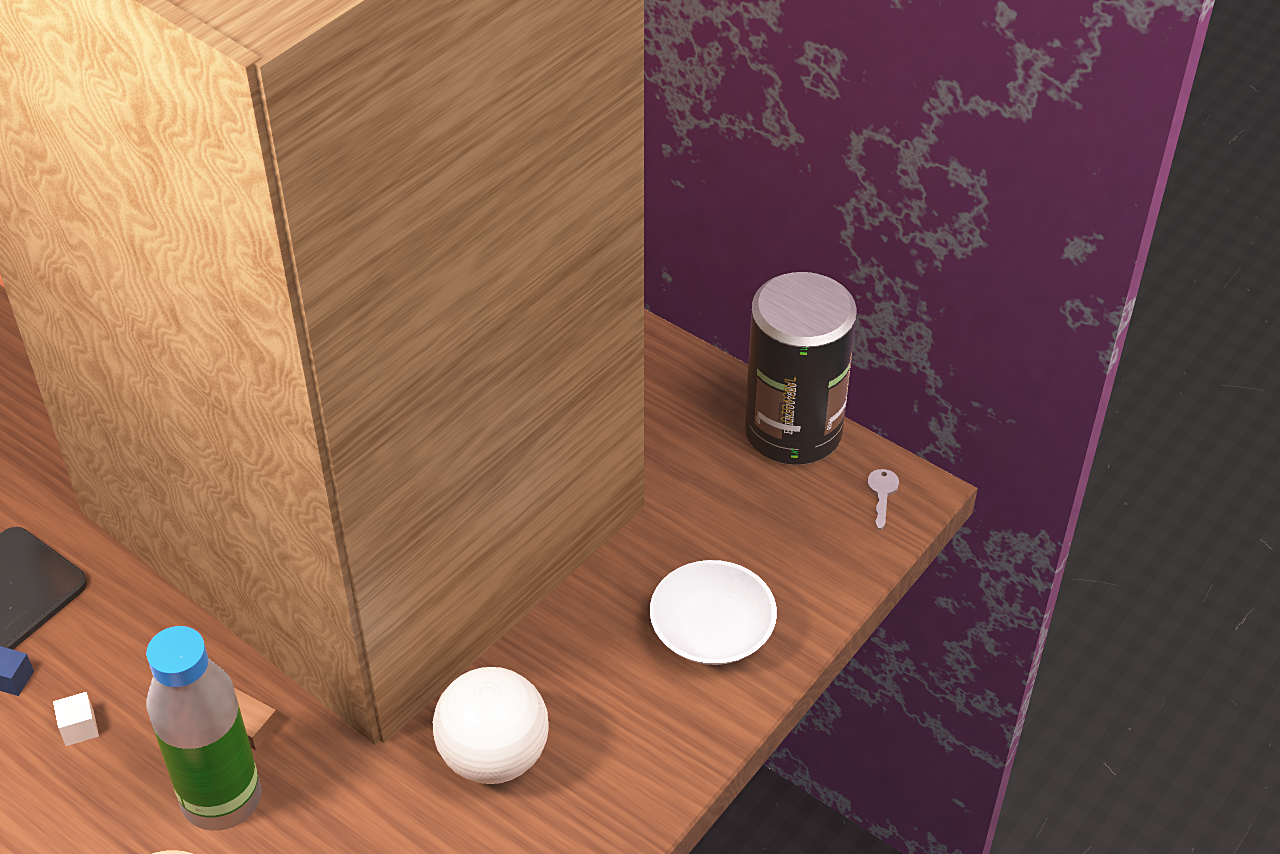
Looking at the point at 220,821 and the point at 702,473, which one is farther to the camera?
the point at 702,473

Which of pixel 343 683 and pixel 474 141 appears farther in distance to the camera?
pixel 343 683

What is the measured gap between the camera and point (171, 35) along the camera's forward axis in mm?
812

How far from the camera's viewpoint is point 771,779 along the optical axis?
6.801 feet

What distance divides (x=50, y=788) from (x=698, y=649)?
39.1 cm

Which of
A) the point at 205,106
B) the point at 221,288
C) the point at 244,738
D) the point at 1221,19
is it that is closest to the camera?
the point at 205,106

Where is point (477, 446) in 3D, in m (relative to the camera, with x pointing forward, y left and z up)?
(1.074, 0.089, -0.011)

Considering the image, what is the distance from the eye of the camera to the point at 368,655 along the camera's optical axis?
109.6cm

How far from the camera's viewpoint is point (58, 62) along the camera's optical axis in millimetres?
901

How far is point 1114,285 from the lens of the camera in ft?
4.409

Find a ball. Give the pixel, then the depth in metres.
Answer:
(490, 725), 1.100 metres

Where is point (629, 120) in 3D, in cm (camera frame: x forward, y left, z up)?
(102.8, 0.5, 16.1)

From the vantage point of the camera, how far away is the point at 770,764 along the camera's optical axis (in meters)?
2.075

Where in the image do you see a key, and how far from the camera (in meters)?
(882,491), 1.287 meters

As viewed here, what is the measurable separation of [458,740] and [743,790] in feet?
3.296

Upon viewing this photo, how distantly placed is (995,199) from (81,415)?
63.0cm

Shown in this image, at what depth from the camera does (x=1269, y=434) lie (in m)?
2.392

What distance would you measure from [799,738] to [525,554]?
884 mm

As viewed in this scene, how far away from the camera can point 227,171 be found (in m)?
0.851
